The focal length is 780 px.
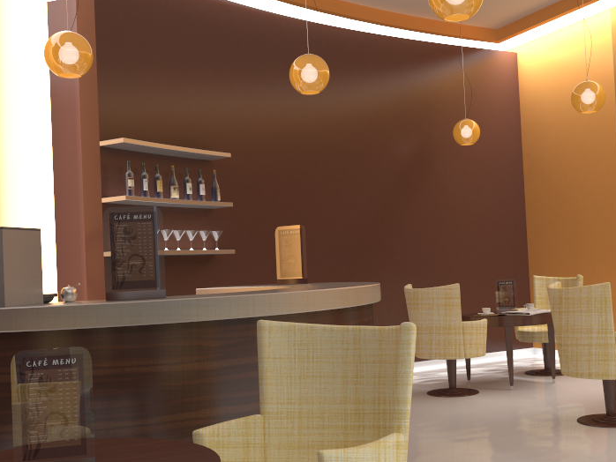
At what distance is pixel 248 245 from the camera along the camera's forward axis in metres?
7.50

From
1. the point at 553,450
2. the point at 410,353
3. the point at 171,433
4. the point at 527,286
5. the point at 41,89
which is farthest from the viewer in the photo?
the point at 527,286

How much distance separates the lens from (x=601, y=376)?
5283mm

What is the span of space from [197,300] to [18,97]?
3.93 meters

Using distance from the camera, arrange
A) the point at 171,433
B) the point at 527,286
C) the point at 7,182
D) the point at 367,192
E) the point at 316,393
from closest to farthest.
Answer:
the point at 316,393 → the point at 171,433 → the point at 7,182 → the point at 367,192 → the point at 527,286

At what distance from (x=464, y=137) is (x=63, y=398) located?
6.95 meters

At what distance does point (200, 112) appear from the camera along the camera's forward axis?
717 cm

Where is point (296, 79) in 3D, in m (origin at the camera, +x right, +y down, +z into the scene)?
(-0.08, -1.10, 5.70)

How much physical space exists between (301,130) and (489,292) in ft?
10.3

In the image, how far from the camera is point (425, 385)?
301 inches

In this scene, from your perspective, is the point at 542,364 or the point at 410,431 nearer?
the point at 410,431

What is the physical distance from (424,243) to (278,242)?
3.68m

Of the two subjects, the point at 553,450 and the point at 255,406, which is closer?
the point at 255,406

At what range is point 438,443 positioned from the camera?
16.9 feet

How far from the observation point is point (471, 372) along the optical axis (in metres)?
8.41

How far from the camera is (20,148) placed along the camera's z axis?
647 cm

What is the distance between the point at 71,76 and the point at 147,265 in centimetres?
216

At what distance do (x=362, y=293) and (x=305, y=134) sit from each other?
4289 mm

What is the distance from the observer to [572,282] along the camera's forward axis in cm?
819

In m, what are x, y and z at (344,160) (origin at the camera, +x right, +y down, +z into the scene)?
(0.39, -0.76, 8.40)

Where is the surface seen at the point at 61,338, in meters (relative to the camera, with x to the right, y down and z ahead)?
(-1.02, 0.44, 3.26)

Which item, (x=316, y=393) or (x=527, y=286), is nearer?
(x=316, y=393)

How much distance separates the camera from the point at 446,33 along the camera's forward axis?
9.08m
